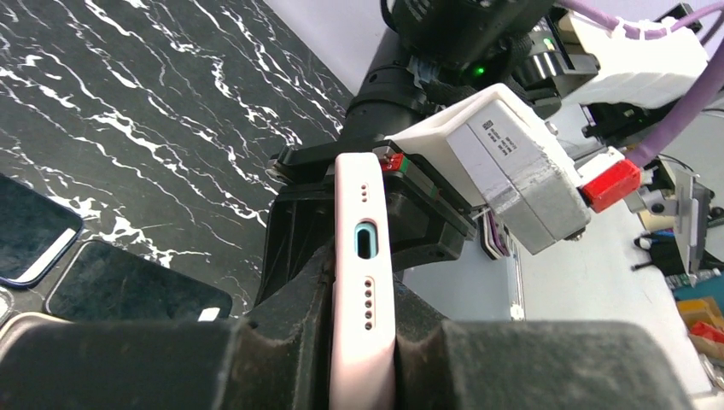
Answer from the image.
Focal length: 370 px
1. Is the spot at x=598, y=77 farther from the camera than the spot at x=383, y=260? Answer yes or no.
yes
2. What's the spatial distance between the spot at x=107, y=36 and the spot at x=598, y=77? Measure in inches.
19.1 inches
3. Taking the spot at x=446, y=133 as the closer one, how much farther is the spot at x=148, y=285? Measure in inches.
8.0 inches
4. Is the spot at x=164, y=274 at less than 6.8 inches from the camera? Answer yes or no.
no
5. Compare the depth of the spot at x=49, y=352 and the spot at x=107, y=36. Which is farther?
the spot at x=107, y=36
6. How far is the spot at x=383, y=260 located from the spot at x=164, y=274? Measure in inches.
13.2 inches
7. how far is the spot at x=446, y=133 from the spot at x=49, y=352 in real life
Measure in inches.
5.0 inches
